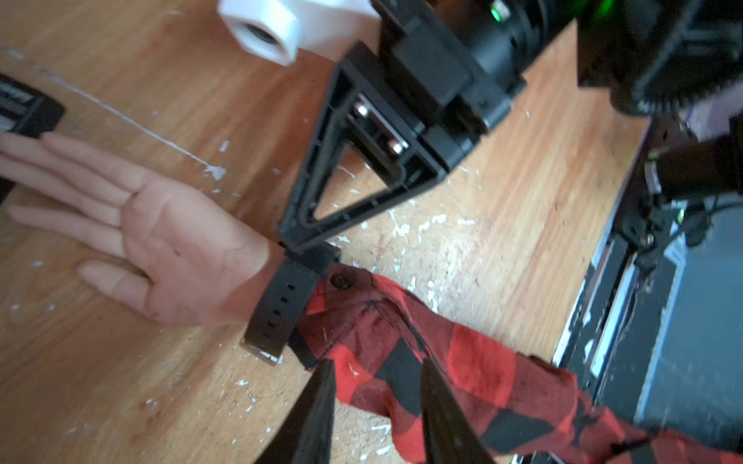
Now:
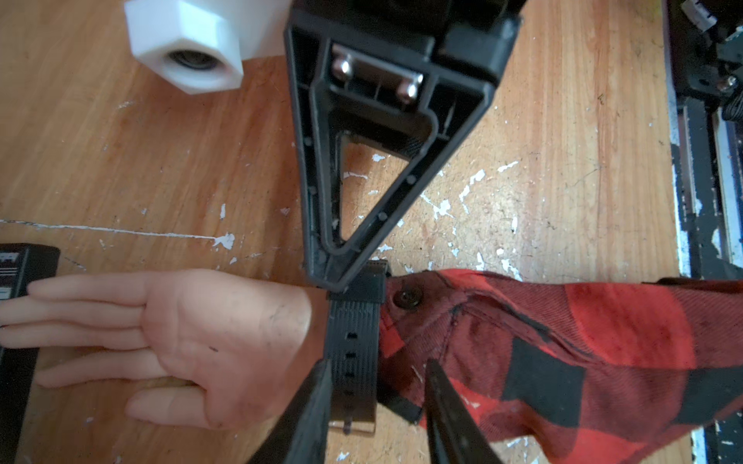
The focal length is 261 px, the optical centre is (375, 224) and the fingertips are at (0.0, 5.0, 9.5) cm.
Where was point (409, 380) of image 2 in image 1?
[316, 337]
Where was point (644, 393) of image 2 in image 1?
[469, 413]
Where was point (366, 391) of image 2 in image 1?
[283, 329]
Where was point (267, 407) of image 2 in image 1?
[201, 315]
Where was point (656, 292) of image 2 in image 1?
[506, 351]
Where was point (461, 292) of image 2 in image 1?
[378, 292]
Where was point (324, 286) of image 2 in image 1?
[286, 244]
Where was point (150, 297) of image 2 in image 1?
[143, 190]
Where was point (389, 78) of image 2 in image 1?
[387, 132]
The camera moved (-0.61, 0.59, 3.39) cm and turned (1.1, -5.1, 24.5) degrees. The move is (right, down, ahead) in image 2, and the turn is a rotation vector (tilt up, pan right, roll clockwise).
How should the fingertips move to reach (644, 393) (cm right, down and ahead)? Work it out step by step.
In image 1: (469, 413)
Lens distortion: small, but non-square pixels can throw off triangulation
Depth ≈ 10.6 cm
Right of the camera ≈ 11.0 cm
Down from the camera ≈ 6.5 cm
From the fingertips = (right, down, depth) − fingertips = (11.0, 6.5, 10.6) − (0.0, 5.0, 9.5) = (11.0, 1.5, 1.1) cm
Between the fingers? no
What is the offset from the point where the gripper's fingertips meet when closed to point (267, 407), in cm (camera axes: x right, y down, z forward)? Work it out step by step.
In image 1: (201, 315)
Lens distortion: small, but non-square pixels can throw off triangulation
Depth ≈ 13.4 cm
Right of the camera ≈ -5.6 cm
Down from the camera ≈ 8.8 cm
From the fingertips = (right, down, depth) − fingertips = (-5.6, 8.8, 13.4) − (0.0, 5.0, 9.5) = (-5.6, 3.8, 3.9) cm
Between the fingers? no
